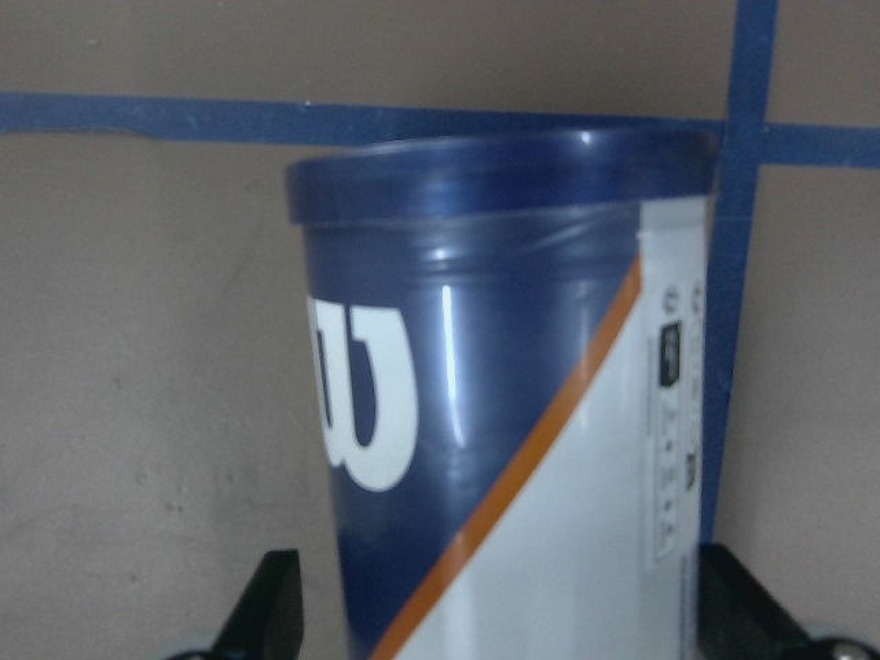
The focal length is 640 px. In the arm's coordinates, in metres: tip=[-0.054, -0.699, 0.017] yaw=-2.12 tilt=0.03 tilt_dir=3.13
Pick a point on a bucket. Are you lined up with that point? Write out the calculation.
Bucket: at (480, 413)
Where the gripper would land: (485, 533)
Offset right in the image: about -0.006 m
Offset up in the image: about 0.054 m
Image right, in the arm's axes = (cos(yaw), sin(yaw)) = (cos(-2.12), sin(-2.12)) = (-0.522, -0.853)
Image up, in the arm's axes = (-sin(yaw), cos(yaw)) = (0.853, -0.522)
Move = offset right * image right + offset up * image up = -0.006 * (-0.522, -0.853) + 0.054 * (0.853, -0.522) = (0.049, -0.023) m
New position = tip + move = (-0.054, -0.699) + (0.049, -0.023) = (-0.005, -0.722) m
Length of the move = sqrt(0.049^2 + (-0.023)^2) = 0.054 m
Lined up (within 0.02 m)? 0.054 >= 0.02, so no
